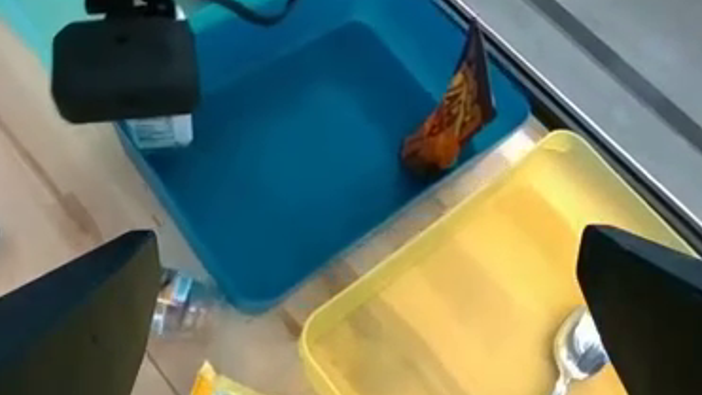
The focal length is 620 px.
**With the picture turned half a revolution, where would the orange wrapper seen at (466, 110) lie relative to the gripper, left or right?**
left

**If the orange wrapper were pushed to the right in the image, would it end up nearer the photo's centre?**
no

